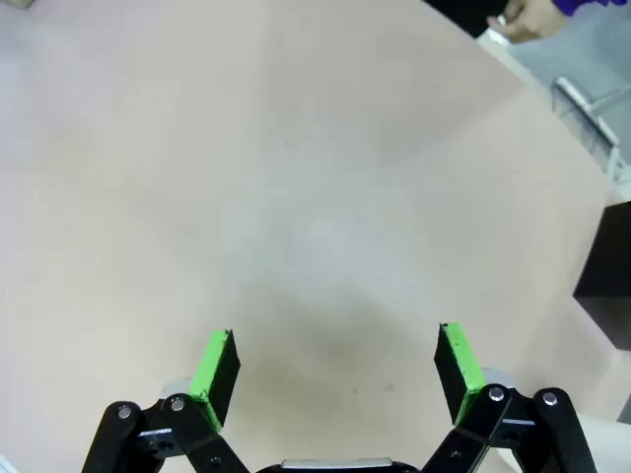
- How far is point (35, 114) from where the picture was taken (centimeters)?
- Approx. 23.0 centimeters.
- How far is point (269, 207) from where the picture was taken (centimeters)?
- Approx. 24.6 centimeters.
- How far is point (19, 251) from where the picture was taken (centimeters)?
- Approx. 22.0 centimeters.
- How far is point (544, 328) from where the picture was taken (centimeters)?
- Approx. 26.4 centimeters.
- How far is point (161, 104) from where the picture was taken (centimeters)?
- Approx. 24.4 centimeters.
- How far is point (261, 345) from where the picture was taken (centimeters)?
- Approx. 23.7 centimeters.
